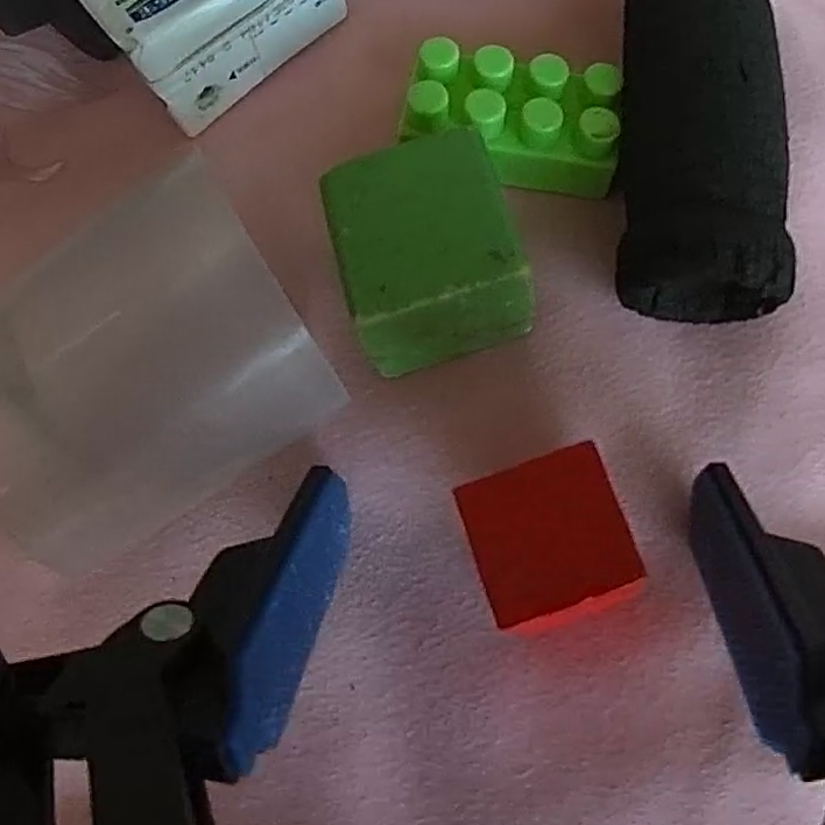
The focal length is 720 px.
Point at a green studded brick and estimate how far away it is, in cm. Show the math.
Pixel: (547, 125)
Opposite edges: (405, 100), (619, 133)
Apparent size = sqrt((619 - 405)^2 + (133 - 100)^2) = 217 px
Real size ≈ 4.0 cm
Depth = focal length * real size / apparent size = 720 * 4.0 / 217 = 13.3 cm
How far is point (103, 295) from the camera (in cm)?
9.1
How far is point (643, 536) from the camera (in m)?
0.121
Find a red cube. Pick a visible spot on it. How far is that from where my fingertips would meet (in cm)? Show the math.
Where the fingertips would meet: at (522, 505), depth ≈ 12.9 cm
Red cube: at (547, 530), depth ≈ 8.8 cm
Forward = object depth - fingertip depth = 8.8 - 12.9 = -4.1 cm
Right of the fingertips ≈ 0.3 cm
Down from the fingertips ≈ -0.8 cm
Straight-line distance = sqrt(forward^2 + right^2 + down^2) = sqrt((-4.1)^2 + 0.3^2 + (-0.8)^2) = 4.2 cm
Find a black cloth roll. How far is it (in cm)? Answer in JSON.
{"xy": [702, 177], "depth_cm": 11.6}
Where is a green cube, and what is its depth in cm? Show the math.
Pixel: (430, 262)
Opposite edges: (342, 279), (512, 222)
Apparent size = sqrt((512 - 342)^2 + (279 - 222)^2) = 179 px
Real size ≈ 2.8 cm
Depth = focal length * real size / apparent size = 720 * 2.8 / 179 = 11.3 cm
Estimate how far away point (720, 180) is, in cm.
11.6
